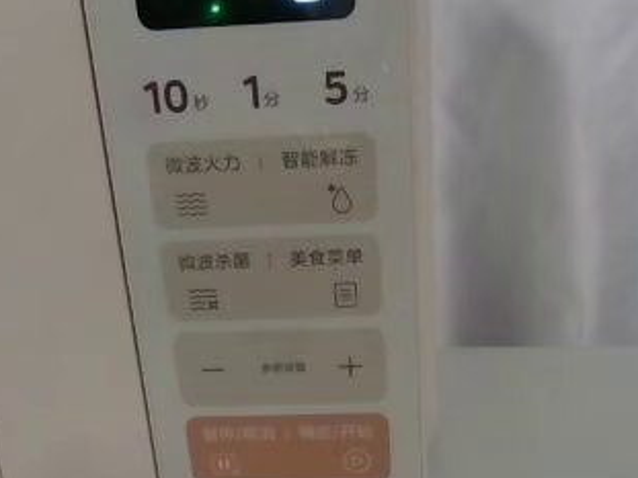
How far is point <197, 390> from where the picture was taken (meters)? 0.229 m from the camera.
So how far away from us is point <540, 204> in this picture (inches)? Roughly 21.7 in from the viewpoint.
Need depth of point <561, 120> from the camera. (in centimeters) Looks like 53.3 cm.
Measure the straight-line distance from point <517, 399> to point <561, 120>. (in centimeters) Approximately 20.3 cm.
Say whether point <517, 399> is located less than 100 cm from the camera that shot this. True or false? true
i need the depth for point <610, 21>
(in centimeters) Approximately 51.1 cm.
